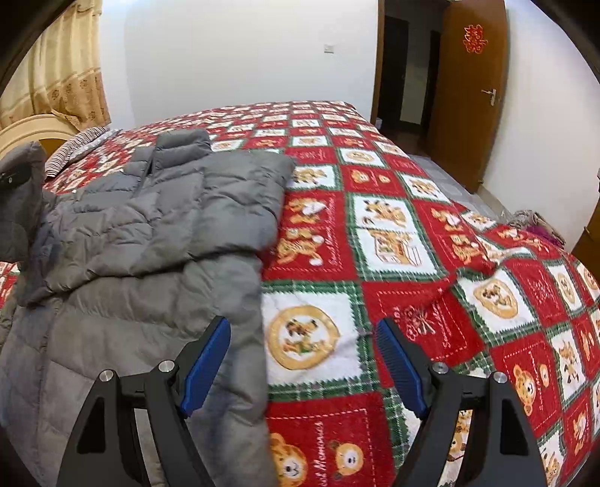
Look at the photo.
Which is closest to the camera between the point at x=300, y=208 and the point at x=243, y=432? The point at x=243, y=432
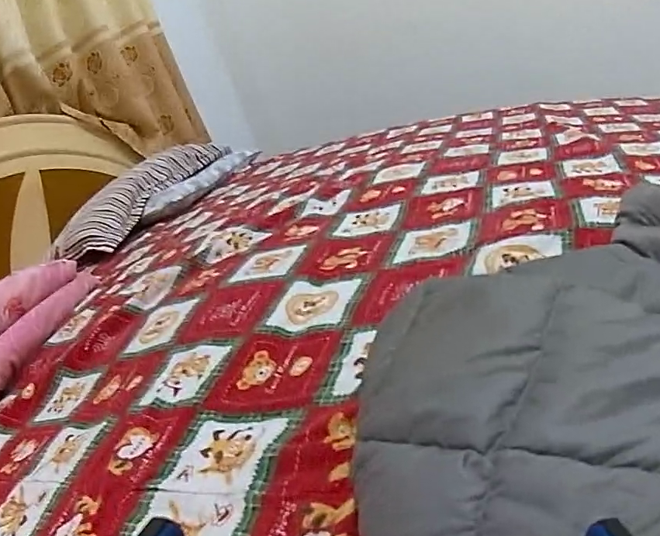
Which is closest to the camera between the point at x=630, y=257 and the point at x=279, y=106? The point at x=630, y=257
